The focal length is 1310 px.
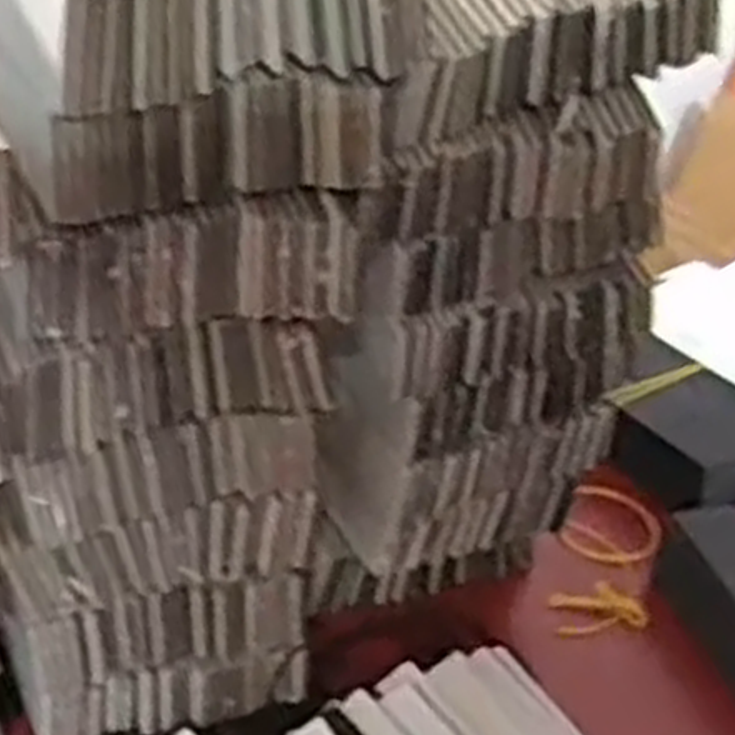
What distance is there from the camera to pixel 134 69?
307 millimetres

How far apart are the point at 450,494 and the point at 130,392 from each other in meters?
0.161

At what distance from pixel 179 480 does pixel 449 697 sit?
14.2cm

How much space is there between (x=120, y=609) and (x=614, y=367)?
7.70 inches

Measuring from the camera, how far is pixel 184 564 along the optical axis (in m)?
0.417

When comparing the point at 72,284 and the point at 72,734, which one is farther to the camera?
the point at 72,734

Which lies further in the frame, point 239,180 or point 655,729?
point 655,729

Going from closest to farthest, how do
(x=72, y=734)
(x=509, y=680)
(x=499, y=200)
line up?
(x=499, y=200) < (x=72, y=734) < (x=509, y=680)

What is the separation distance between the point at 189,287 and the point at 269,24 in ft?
0.245

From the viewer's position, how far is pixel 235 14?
31.3cm

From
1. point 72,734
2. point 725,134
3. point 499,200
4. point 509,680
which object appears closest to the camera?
point 499,200

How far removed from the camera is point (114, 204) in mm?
331

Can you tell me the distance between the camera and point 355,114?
0.343 m

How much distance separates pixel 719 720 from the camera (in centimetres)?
53.8

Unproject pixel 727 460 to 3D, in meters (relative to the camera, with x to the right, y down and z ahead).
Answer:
(0.160, 0.041, 0.599)

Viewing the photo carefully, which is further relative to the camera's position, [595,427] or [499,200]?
[595,427]

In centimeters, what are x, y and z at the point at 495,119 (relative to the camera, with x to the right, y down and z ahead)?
(3.7, -7.2, 38.0)

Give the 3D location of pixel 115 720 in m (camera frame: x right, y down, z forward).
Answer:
(-0.085, 0.119, 0.445)

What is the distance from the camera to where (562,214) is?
408mm

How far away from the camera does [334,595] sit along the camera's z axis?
20.66 inches

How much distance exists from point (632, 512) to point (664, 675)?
8.8cm

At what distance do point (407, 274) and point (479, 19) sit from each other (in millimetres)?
83

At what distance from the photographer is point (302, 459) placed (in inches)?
16.08
